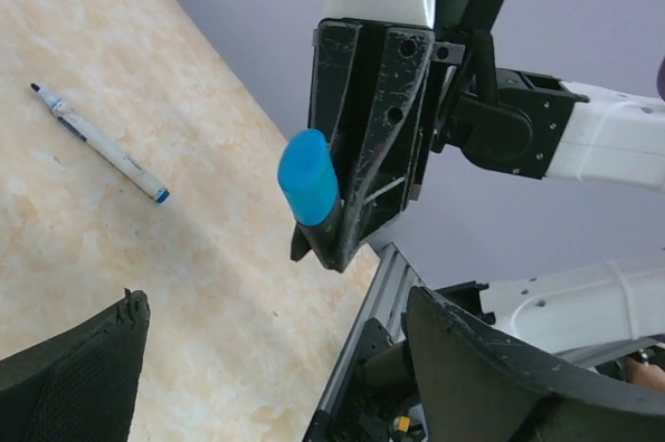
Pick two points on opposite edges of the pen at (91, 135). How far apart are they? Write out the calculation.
Actual size ≈ 13.9 cm
Endpoints: (30, 85), (167, 197)
Size in pixels = √((167 − 30)² + (197 − 85)²) = 177 px
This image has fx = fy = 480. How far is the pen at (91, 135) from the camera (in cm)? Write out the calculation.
Distance = focal length × actual size / size in pixels = 480 × 13.9 / 177 = 37.7 cm
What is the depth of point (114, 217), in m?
0.386
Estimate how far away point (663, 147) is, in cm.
31.0
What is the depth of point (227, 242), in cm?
47.5
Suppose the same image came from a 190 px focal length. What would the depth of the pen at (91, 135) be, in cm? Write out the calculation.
Distance = focal length × actual size / size in pixels = 190 × 13.9 / 177 = 14.9 cm
